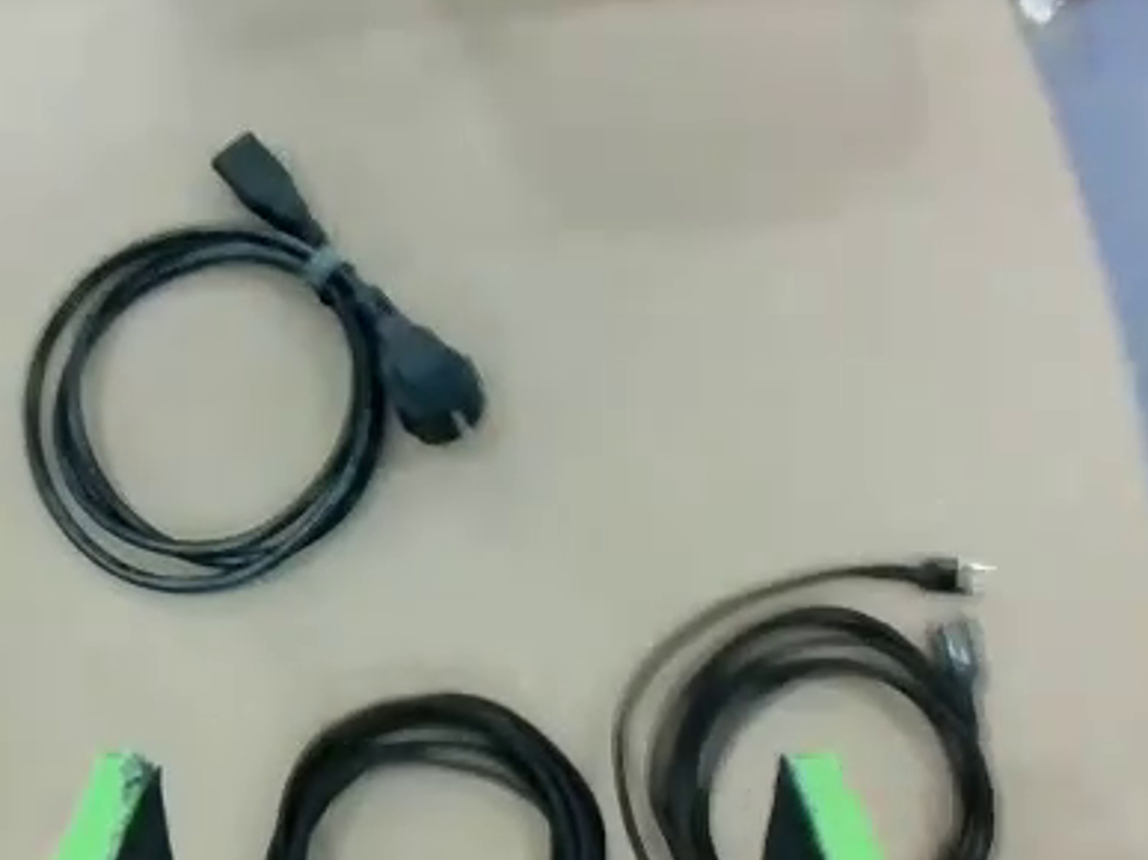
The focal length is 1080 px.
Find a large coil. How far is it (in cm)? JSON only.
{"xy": [212, 398], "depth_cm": 44.7}
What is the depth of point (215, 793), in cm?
42.3
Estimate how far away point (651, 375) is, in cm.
44.2
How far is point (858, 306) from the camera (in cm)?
44.4
